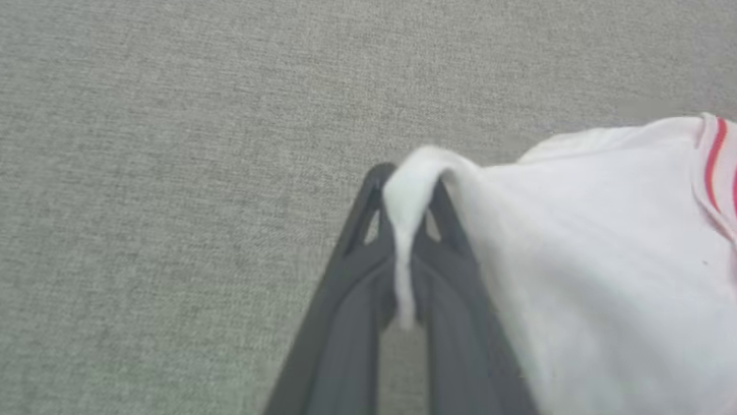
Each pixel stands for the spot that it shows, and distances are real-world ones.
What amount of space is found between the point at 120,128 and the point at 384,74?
0.334 ft

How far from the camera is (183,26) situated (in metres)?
0.21

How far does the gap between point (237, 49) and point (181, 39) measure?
0.077ft

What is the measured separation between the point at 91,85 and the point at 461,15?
0.533 ft

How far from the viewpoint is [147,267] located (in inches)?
6.36

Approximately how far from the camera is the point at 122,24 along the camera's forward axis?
0.687 ft

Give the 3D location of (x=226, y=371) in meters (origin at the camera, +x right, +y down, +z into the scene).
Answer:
(-0.040, 0.046, 0.151)

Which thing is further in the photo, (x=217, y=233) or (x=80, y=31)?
(x=80, y=31)

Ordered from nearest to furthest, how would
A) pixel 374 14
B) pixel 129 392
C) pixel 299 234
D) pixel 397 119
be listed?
pixel 129 392
pixel 299 234
pixel 397 119
pixel 374 14

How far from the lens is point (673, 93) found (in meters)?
0.22

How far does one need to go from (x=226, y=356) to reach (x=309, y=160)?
7.0cm

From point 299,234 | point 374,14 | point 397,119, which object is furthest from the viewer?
point 374,14

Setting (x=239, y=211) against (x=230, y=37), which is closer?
(x=239, y=211)

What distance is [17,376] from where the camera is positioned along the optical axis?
14.7cm

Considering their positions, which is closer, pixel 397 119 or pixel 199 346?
pixel 199 346

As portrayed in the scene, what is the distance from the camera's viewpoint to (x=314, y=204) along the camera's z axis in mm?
175

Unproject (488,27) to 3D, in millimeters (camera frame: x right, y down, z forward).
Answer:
(58, -88, 230)

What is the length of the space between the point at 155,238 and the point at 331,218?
56mm

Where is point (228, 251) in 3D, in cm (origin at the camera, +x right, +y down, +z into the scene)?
(-4.4, 1.3, 16.5)

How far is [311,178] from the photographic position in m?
0.18

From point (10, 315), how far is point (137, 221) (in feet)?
0.14

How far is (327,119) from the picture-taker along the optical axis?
7.57 inches

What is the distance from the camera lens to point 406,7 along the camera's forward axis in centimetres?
23.1
